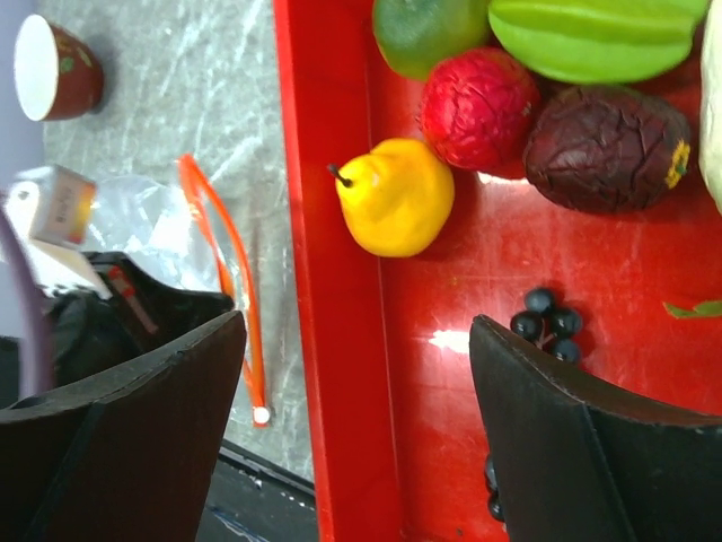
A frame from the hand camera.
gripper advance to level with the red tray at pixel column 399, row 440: 3.5 cm
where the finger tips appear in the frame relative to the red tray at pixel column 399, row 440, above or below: Above
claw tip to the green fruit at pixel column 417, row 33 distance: 18.4 cm
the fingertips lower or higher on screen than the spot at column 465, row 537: Higher
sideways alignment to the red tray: Right: 2.8 cm
